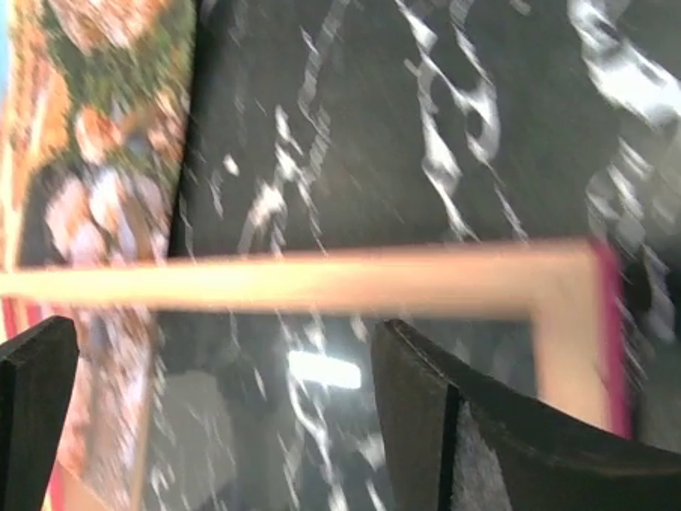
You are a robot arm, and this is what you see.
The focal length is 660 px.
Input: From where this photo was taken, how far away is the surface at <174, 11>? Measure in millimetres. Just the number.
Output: 277
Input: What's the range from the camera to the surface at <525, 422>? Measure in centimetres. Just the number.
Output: 8.7
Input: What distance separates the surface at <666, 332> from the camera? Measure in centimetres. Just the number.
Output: 19.5
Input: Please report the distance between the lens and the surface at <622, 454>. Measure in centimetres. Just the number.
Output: 7.4
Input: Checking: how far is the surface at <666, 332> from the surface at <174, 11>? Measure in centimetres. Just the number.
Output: 22.3
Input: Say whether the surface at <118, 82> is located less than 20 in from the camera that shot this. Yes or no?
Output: Yes.
